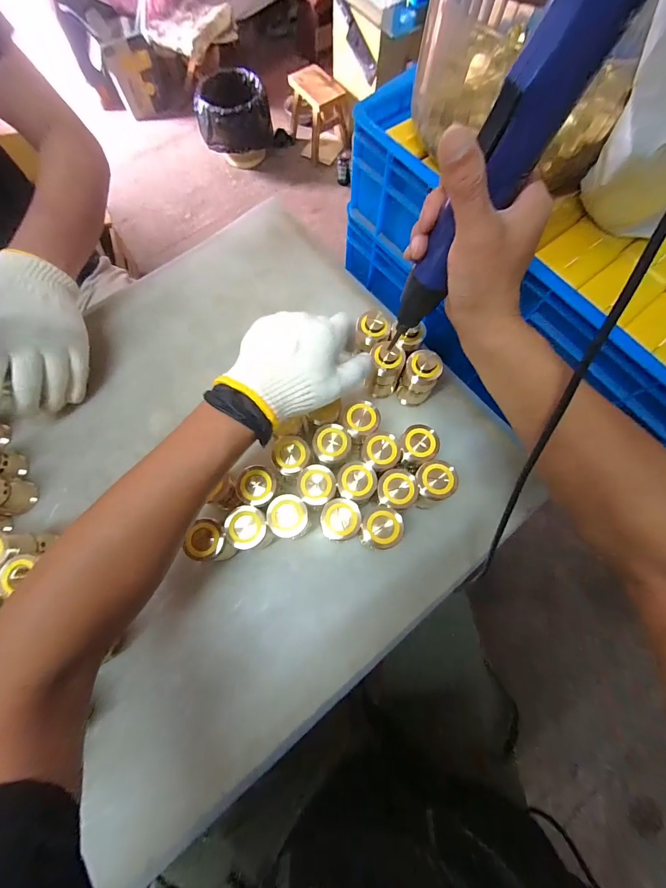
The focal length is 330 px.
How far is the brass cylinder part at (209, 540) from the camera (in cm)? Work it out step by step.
Edges: (183, 549), (236, 549)
Actual size ~ 5.5 cm
Size in pixels = 236 - 183 = 53 px
Distance = focal length * actual size / size in pixels = 330 * 5.5 / 53 = 34.2 cm
